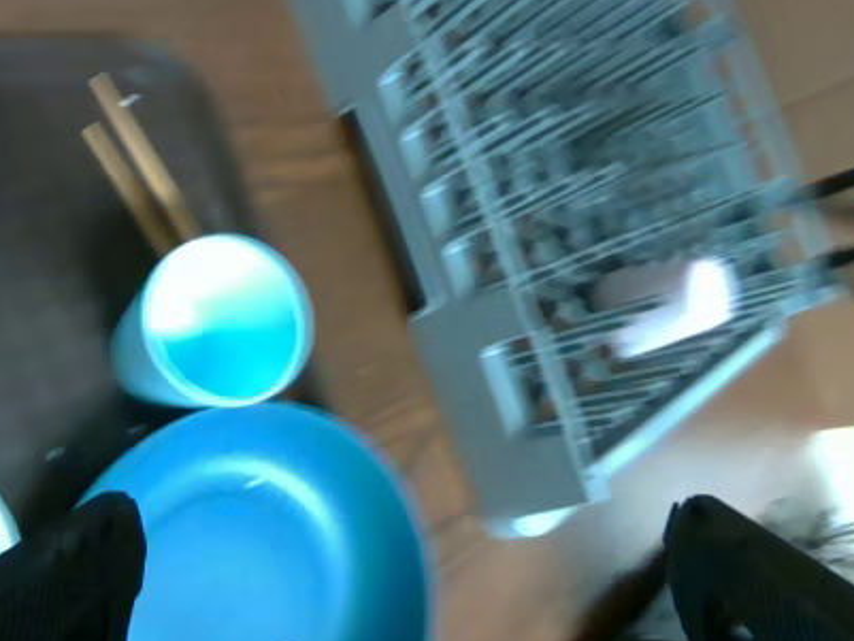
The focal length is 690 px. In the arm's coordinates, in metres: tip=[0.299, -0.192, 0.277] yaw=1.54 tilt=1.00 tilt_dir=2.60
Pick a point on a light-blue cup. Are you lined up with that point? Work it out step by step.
Light-blue cup: at (209, 350)
Going straight down, the gripper lands at: (15, 539)
Gap right in the image: about 0.066 m
Gap up in the image: about 0.093 m
Image right, in the arm's axes = (cos(yaw), sin(yaw)) = (cos(1.54), sin(1.54)) = (0.031, 1.000)
Image up, in the arm's axes = (-sin(yaw), cos(yaw)) = (-1.000, 0.031)
Move = gap right * image right + gap up * image up = 0.066 * (0.031, 1.000) + 0.093 * (-1.000, 0.031) = (-0.091, 0.069) m
Target = tip + move = (0.299, -0.192) + (-0.091, 0.069) = (0.208, -0.123) m
Length of the move = sqrt((-0.091)^2 + 0.069^2) = 0.114 m
Lined up (within 0.02 m)? 0.114 >= 0.02, so no
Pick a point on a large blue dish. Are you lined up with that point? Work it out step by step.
Large blue dish: at (286, 584)
Going straight down, the gripper lands at: (15, 539)
Gap right in the image: about 0.137 m
Gap up in the image: about -0.020 m
Image right, in the arm's axes = (cos(yaw), sin(yaw)) = (cos(1.54), sin(1.54)) = (0.031, 1.000)
Image up, in the arm's axes = (-sin(yaw), cos(yaw)) = (-1.000, 0.031)
Move = gap right * image right + gap up * image up = 0.137 * (0.031, 1.000) + (-0.020) * (-1.000, 0.031) = (0.024, 0.136) m
Target = tip + move = (0.299, -0.192) + (0.024, 0.136) = (0.323, -0.056) m
Length of the move = sqrt(0.024^2 + 0.136^2) = 0.138 m
Lined up (within 0.02 m)? 0.138 >= 0.02, so no
